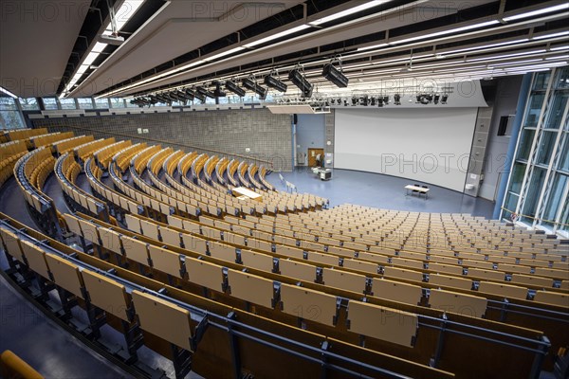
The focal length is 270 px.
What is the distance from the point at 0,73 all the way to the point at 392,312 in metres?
7.94

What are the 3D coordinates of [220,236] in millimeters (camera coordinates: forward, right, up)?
(4637, -1106, -811)

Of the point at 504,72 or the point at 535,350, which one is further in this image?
the point at 504,72

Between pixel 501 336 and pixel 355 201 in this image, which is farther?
pixel 355 201

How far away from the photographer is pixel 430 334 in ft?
7.76

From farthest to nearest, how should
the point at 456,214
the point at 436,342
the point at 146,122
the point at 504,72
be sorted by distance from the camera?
the point at 146,122 → the point at 456,214 → the point at 504,72 → the point at 436,342

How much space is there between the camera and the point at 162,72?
244 inches

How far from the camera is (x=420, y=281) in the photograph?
10.7 ft

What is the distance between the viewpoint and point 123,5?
227 cm

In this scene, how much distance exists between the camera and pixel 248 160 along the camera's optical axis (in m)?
17.9

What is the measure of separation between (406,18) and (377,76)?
5.05m

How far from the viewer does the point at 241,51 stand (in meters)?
4.32

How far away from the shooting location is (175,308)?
1.93m

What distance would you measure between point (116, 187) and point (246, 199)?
12.4ft

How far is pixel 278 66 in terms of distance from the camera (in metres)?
5.86

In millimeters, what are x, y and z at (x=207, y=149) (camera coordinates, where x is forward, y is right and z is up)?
(17297, -4982, 2598)

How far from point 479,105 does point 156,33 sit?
12.8 metres

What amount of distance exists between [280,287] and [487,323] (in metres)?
1.74

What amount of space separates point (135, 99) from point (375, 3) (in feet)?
48.7

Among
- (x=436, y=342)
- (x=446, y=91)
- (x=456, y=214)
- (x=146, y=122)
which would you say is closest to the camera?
(x=436, y=342)

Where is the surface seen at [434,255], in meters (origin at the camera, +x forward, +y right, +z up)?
(4.82, 2.70, -1.18)

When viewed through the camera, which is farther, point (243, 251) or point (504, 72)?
point (504, 72)

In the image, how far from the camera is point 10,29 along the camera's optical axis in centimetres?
293
